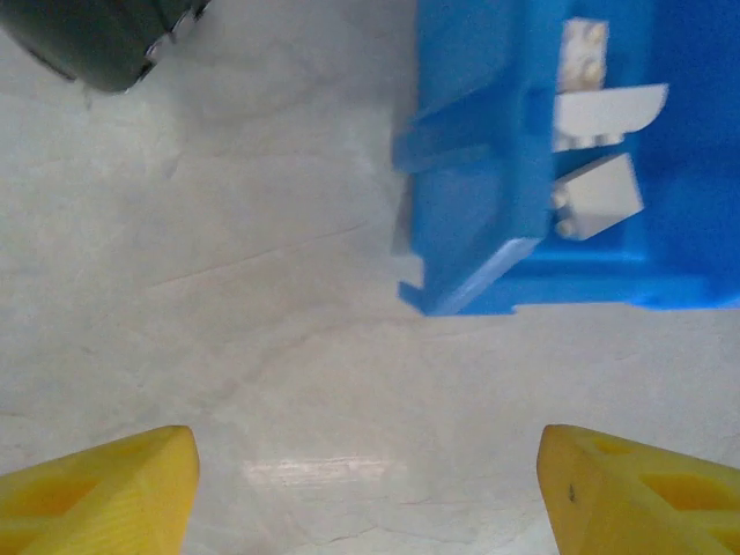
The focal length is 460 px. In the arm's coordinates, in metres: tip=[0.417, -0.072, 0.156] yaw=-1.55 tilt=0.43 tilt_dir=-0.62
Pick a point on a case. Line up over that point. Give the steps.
Case: pixel (104, 41)
Going straight down, the gripper lands at: (292, 322)
Error right in the picture ~ -0.060 m
Error up in the picture ~ 0.099 m
Picture right, in the arm's axes = (cos(yaw), sin(yaw)) = (cos(-1.55), sin(-1.55)) = (0.021, -1.000)
Picture up, in the arm's axes = (-sin(yaw), cos(yaw)) = (1.000, 0.021)
Move = error right * picture right + error up * picture up = -0.060 * (0.021, -1.000) + 0.099 * (1.000, 0.021) = (0.098, 0.062) m
Target = tip + move = (0.417, -0.072) + (0.098, 0.062) = (0.515, -0.010) m
Length of the move = sqrt(0.098**2 + 0.062**2) = 0.116 m
Already lined up (within 0.02 m)? 0.116 >= 0.02, so no
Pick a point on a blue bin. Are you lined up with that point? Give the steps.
Blue bin: pixel (474, 208)
Going straight down, the gripper lands at: (292, 322)
Error right in the picture ~ 0.046 m
Error up in the picture ~ 0.051 m
Picture right, in the arm's axes = (cos(yaw), sin(yaw)) = (cos(-1.55), sin(-1.55)) = (0.021, -1.000)
Picture up, in the arm's axes = (-sin(yaw), cos(yaw)) = (1.000, 0.021)
Move = error right * picture right + error up * picture up = 0.046 * (0.021, -1.000) + 0.051 * (1.000, 0.021) = (0.052, -0.045) m
Target = tip + move = (0.417, -0.072) + (0.052, -0.045) = (0.469, -0.117) m
Length of the move = sqrt(0.052**2 + (-0.045)**2) = 0.069 m
Lined up (within 0.02 m)? 0.069 >= 0.02, so no
